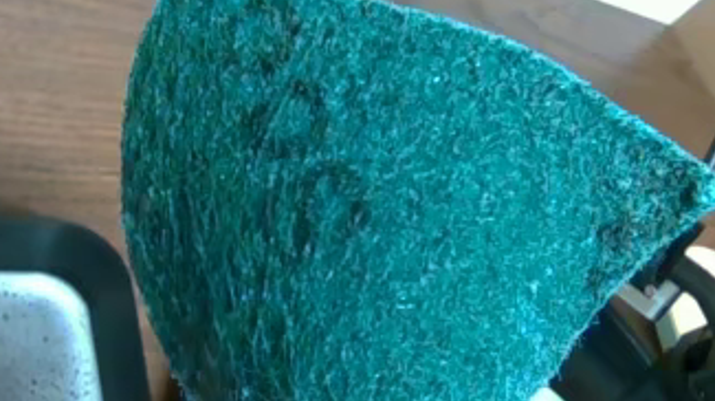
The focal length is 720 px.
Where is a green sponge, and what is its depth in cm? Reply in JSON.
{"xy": [403, 199], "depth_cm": 7.9}
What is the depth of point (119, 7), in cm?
38.1
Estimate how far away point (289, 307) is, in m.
0.079
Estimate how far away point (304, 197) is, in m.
0.080
